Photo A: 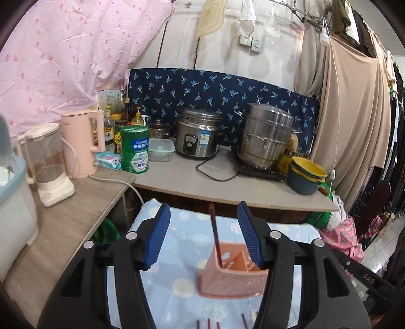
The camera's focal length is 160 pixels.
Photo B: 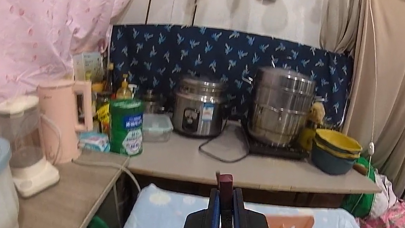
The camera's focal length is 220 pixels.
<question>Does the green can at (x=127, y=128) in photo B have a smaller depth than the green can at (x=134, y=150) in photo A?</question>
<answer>No.</answer>
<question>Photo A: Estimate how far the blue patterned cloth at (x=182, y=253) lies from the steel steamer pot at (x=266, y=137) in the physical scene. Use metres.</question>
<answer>Roughly 0.610 meters.</answer>
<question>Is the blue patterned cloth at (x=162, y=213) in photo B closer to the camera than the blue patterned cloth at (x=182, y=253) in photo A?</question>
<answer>No.</answer>
